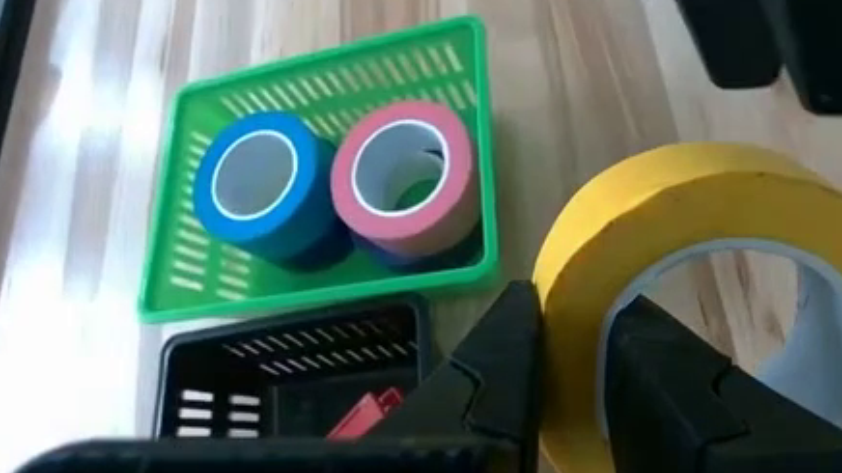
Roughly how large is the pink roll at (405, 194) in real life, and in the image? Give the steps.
Actual size: about 6.3 cm
Edges: (400, 103), (409, 255)
Size in the image = sqrt((409 - 400)^2 + (255 - 103)^2) = 152 px
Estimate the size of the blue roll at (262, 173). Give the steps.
Actual size: about 6.5 cm
Edges: (256, 115), (273, 261)
Size in the image = sqrt((273 - 256)^2 + (261 - 115)^2) = 147 px
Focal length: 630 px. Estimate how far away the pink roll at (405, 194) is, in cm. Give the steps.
Distance from the camera = focal length * actual size / size in the image = 630 * 6.3 / 152 = 26.1 cm
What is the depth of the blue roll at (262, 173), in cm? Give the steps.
Distance from the camera = focal length * actual size / size in the image = 630 * 6.5 / 147 = 27.9 cm
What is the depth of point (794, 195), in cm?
8.4
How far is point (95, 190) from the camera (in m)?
0.359
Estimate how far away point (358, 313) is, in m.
0.228
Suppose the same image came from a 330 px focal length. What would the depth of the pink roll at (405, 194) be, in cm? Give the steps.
Distance from the camera = focal length * actual size / size in the image = 330 * 6.3 / 152 = 13.7 cm
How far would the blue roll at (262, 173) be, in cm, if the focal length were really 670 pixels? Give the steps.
Distance from the camera = focal length * actual size / size in the image = 670 * 6.5 / 147 = 29.6 cm
